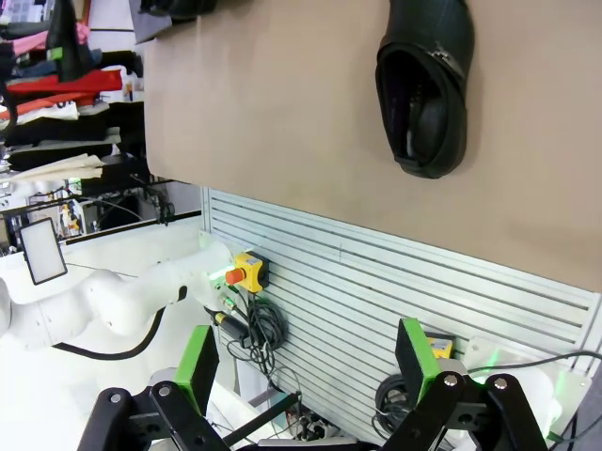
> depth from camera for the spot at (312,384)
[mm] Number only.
853
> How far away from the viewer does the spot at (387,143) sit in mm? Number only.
411
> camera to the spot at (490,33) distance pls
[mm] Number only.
283
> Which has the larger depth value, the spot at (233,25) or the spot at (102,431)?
spot at (233,25)
